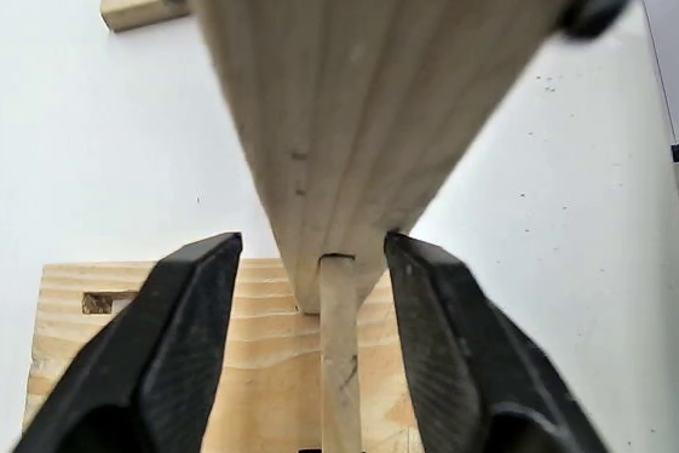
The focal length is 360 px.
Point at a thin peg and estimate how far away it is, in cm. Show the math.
Pixel: (337, 376)
Edges: (320, 363), (357, 362)
Size in pixels = √((357 − 320)² + (363 − 362)²) = 37 px
Physical size ≈ 1.0 cm
Distance from the camera = focal length × physical size / size in pixels = 360 × 1.0 / 37 = 9.7 cm
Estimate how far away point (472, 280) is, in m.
0.067
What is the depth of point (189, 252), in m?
0.078
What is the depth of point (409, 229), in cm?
10.1
